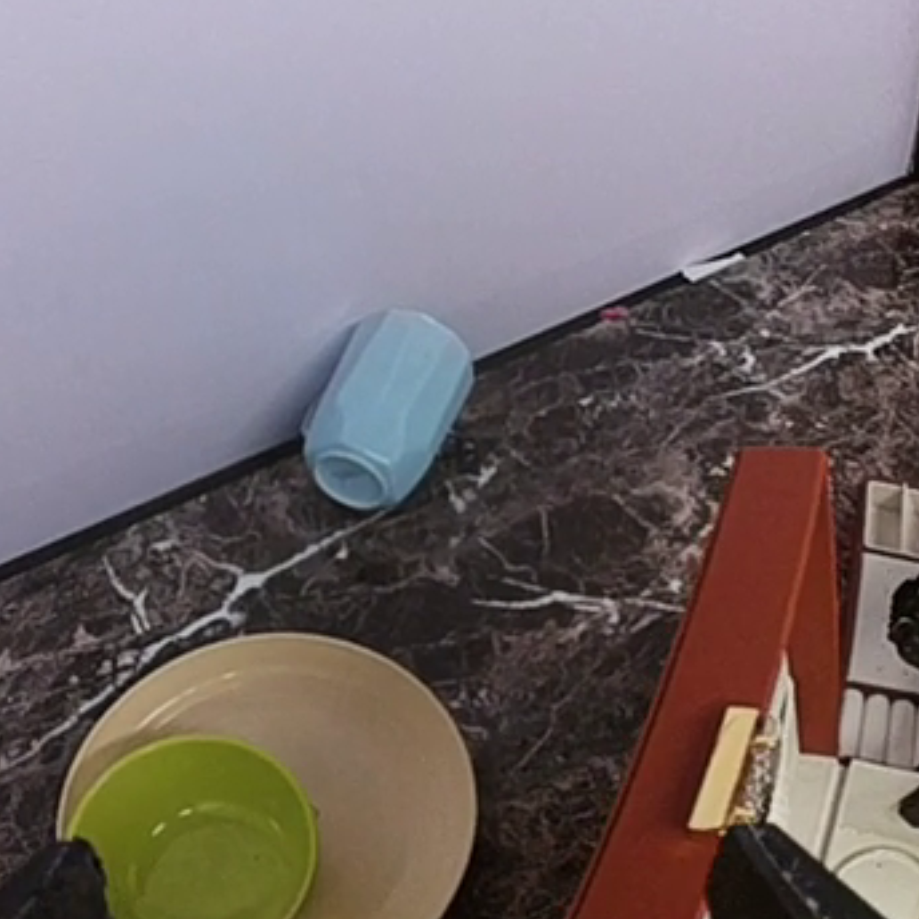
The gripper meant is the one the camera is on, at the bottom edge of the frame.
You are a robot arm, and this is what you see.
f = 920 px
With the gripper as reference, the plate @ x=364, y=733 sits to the left.
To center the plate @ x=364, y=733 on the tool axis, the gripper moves 1in to the left and 9in down.
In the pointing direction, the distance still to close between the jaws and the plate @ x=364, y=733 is 10in.
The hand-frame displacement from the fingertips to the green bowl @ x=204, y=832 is 4in to the left, 10in down and 8in forward.
